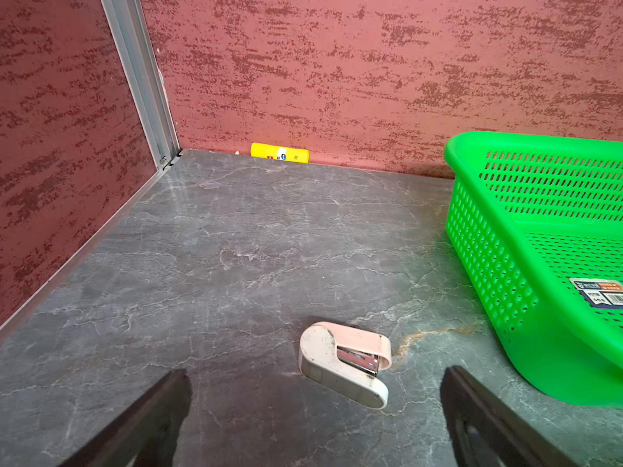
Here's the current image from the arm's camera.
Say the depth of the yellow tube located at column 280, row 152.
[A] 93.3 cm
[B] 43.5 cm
B

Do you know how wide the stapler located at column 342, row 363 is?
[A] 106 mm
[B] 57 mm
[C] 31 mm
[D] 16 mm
B

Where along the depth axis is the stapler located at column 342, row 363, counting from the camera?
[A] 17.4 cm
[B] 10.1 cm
A

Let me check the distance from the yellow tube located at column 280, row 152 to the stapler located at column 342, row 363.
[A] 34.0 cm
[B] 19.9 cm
A

